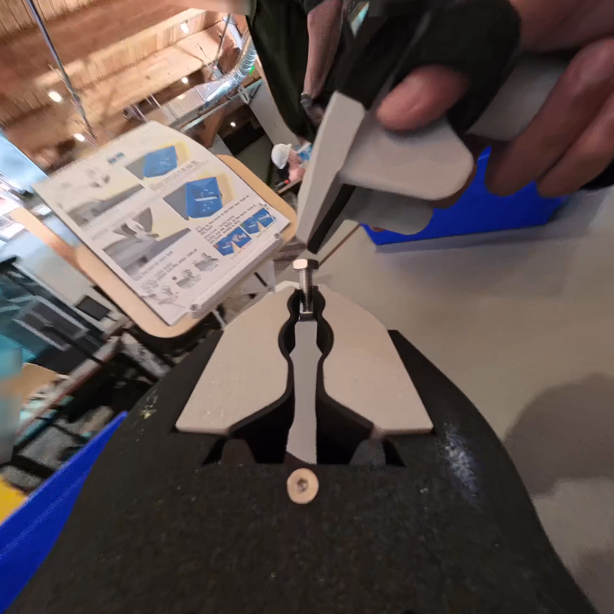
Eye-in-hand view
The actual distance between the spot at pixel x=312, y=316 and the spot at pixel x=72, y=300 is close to 647.4 centimeters.
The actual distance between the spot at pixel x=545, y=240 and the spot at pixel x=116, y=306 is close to 59.2 centimeters.
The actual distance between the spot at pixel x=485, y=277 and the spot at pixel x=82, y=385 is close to 274.8 centimeters.
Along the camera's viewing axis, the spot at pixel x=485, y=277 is 29.0 centimeters out.
